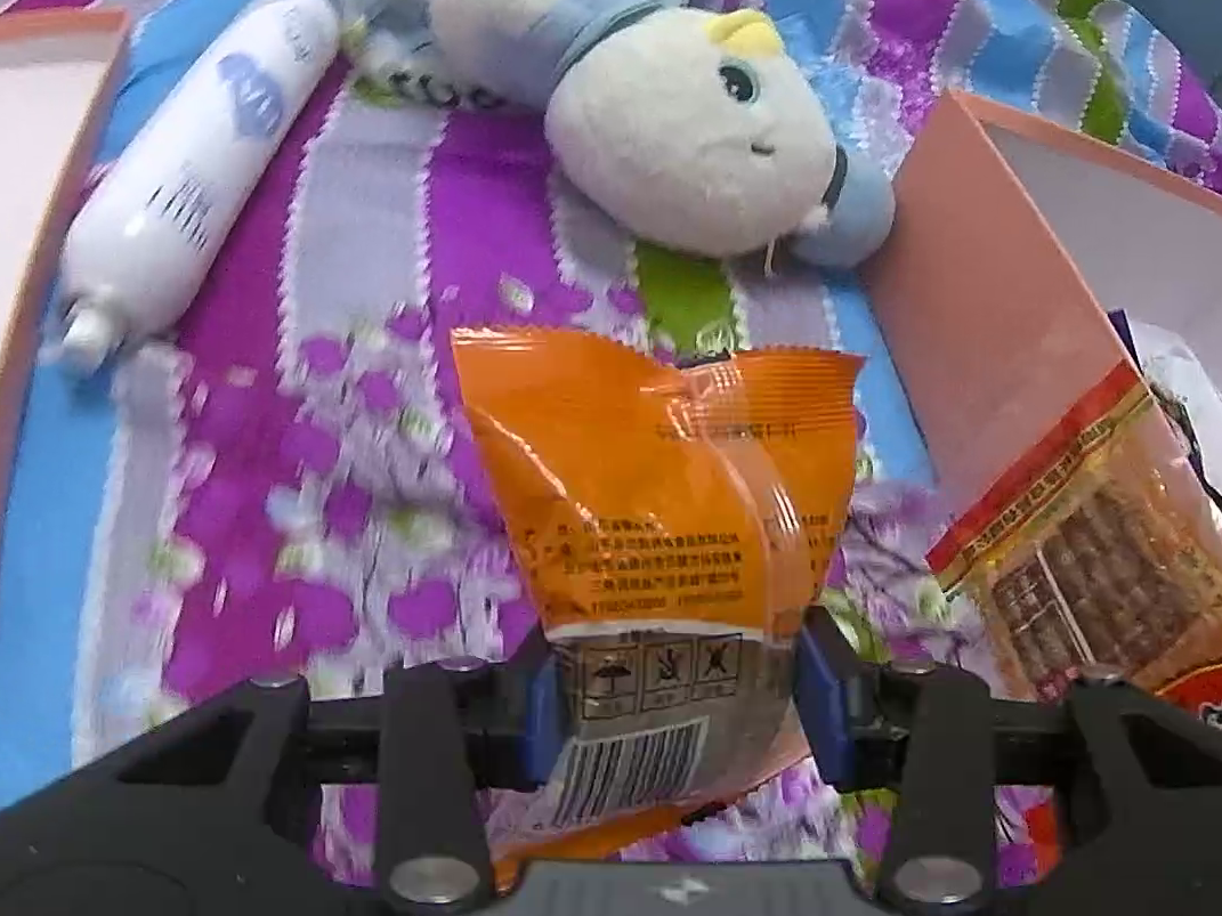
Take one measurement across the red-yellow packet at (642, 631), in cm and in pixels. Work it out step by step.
Actual size ≈ 8.5 cm
Edge pixels: (632, 838), (656, 362)
Apparent size = sqrt((656 - 632)^2 + (838 - 362)^2) = 477 px
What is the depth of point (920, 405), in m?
0.397
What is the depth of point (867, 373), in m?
0.416
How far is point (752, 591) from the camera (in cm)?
13.8
